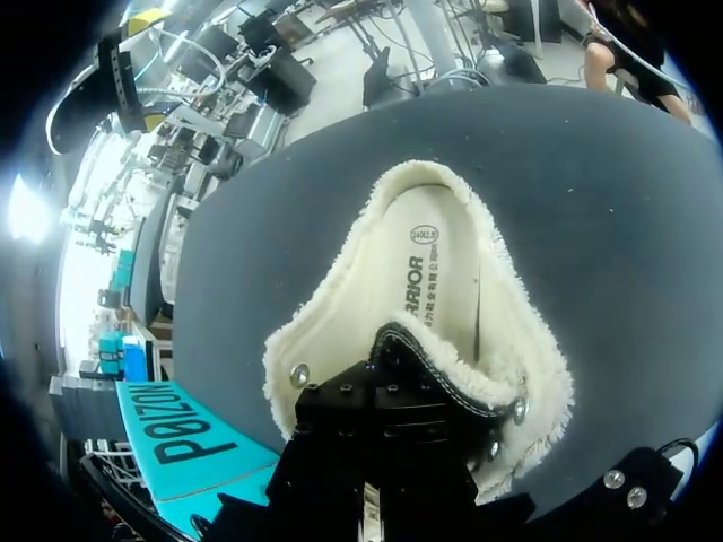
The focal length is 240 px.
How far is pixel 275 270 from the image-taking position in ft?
0.77

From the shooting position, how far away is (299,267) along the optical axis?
217 millimetres

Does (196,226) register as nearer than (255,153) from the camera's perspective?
Yes

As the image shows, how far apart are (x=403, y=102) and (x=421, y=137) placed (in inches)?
2.50

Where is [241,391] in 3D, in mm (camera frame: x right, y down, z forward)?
(-155, 137, 236)

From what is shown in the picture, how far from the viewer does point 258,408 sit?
0.715ft

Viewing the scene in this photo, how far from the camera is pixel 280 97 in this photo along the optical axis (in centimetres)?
149.0

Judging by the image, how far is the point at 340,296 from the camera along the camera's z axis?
10.8 centimetres

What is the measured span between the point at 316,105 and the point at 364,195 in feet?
6.35

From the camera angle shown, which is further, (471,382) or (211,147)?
(211,147)

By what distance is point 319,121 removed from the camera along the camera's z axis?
57.32 inches

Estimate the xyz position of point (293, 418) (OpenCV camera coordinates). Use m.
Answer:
(-0.029, 0.053, 0.077)

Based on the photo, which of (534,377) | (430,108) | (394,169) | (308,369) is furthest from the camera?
(430,108)

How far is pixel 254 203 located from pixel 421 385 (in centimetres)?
29.6

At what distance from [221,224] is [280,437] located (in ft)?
1.04

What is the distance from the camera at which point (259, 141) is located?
143.9 centimetres

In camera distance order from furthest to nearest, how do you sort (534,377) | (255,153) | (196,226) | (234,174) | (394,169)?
(234,174), (255,153), (196,226), (394,169), (534,377)

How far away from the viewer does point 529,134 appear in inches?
5.34

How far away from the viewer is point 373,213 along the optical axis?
133 millimetres

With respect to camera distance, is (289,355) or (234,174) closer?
(289,355)

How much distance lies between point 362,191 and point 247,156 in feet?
6.17

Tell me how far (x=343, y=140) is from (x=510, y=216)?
0.18 meters

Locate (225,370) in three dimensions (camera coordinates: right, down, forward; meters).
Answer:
(-0.189, 0.122, 0.257)
